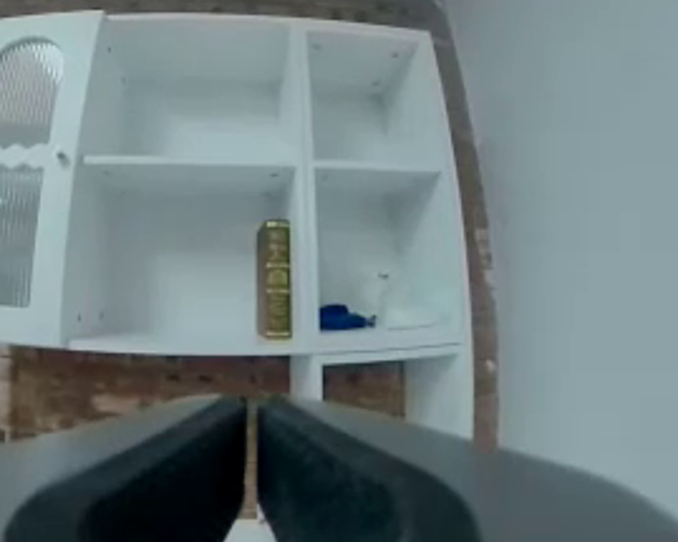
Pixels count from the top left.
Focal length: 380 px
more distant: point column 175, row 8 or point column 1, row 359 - Point column 175, row 8.
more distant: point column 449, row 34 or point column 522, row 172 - Point column 449, row 34.
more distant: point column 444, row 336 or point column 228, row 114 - Point column 228, row 114.
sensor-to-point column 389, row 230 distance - 0.938 m.
